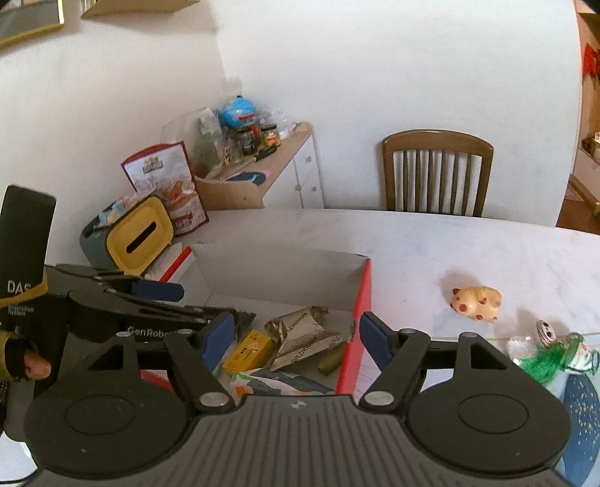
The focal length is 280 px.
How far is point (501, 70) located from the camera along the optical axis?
0.706m

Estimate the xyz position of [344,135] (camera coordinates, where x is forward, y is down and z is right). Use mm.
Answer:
(1120, -490, 199)

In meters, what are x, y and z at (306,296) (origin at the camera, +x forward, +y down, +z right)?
(0.408, 0.068, 0.013)

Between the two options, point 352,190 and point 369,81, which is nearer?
point 369,81

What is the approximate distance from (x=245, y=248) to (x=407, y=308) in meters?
0.251

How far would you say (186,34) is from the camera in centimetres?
76.8

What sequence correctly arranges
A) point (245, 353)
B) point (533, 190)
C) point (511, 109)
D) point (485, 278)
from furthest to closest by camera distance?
point (533, 190)
point (511, 109)
point (485, 278)
point (245, 353)

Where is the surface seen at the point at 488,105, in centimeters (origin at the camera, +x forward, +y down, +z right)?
(82.6, -58.3, 76.8)

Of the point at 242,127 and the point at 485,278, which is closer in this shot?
the point at 485,278

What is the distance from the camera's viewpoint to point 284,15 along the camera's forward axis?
83.2cm

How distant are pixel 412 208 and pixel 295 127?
0.605 meters

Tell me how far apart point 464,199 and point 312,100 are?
2.470 feet

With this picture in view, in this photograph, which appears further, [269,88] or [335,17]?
[269,88]

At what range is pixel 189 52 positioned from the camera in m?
0.814

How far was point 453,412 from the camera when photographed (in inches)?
1.83

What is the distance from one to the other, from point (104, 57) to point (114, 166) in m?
0.334

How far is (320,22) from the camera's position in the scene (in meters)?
0.823

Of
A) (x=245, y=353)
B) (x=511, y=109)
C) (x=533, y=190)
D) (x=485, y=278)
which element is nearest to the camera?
(x=245, y=353)

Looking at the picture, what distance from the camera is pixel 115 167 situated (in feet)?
2.066

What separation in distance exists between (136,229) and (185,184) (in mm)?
160

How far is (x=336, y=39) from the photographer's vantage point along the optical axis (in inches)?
33.76

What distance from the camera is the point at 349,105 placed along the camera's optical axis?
102.6cm

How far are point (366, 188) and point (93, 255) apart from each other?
43.69 inches
